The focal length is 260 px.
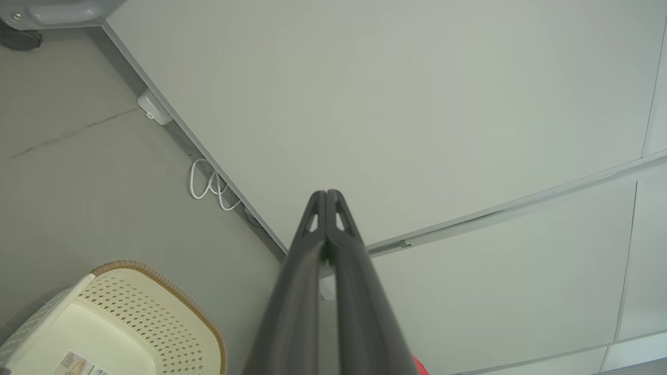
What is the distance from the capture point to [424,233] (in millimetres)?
897

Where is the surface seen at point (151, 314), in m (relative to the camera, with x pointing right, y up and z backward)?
(-0.322, -0.241, -0.438)

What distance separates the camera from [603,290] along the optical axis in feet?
3.274

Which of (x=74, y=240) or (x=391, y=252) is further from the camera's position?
(x=391, y=252)

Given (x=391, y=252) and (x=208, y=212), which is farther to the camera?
(x=391, y=252)

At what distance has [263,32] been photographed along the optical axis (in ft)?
1.881

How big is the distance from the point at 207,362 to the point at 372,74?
69.8 cm

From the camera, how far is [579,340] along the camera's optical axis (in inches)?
46.60

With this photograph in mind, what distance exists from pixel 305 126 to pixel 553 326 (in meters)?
1.460

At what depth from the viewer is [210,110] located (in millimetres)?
673

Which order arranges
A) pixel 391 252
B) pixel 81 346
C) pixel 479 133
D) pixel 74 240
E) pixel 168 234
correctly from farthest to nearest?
pixel 391 252 > pixel 479 133 > pixel 168 234 > pixel 74 240 > pixel 81 346

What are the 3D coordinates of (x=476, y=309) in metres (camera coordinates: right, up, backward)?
(0.628, -0.572, -1.094)

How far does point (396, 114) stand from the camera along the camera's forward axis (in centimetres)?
67.0

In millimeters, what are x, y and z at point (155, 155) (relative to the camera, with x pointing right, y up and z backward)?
(-470, 62, -662)

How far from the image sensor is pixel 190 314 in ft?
1.448

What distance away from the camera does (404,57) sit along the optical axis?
597 mm

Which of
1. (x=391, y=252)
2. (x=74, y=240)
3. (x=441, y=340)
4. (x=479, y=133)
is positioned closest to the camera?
(x=74, y=240)

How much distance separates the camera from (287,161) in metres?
0.752

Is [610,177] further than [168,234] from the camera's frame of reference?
Yes

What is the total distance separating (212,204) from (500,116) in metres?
0.869

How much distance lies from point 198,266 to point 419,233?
0.704 m

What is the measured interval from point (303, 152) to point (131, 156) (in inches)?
16.65

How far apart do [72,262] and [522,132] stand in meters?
1.049
